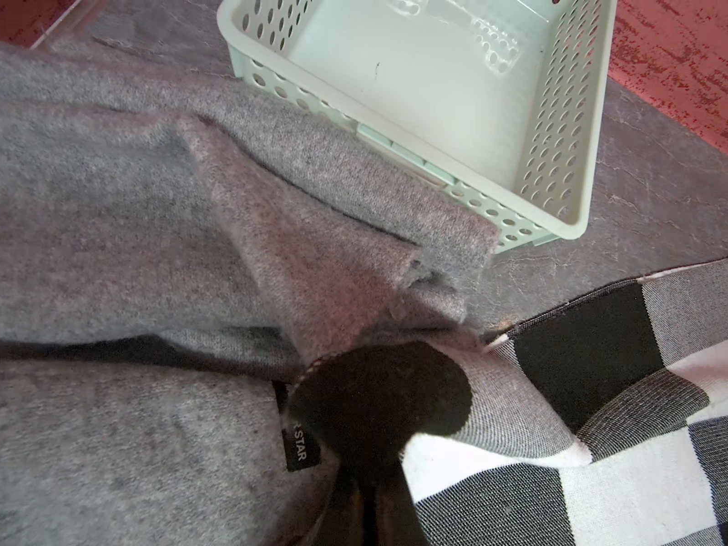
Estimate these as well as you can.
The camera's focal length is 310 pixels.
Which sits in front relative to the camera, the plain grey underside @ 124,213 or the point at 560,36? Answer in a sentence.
The plain grey underside @ 124,213 is closest.
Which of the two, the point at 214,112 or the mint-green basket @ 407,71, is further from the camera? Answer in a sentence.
The mint-green basket @ 407,71 sits farther back.
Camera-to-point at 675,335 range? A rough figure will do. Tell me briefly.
13 inches from the camera.
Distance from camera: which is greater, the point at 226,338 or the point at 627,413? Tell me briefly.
Farther: the point at 627,413
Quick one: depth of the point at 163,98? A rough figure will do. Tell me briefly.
Depth: 7 inches.
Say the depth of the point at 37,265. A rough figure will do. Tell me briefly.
Looks like 6 inches.
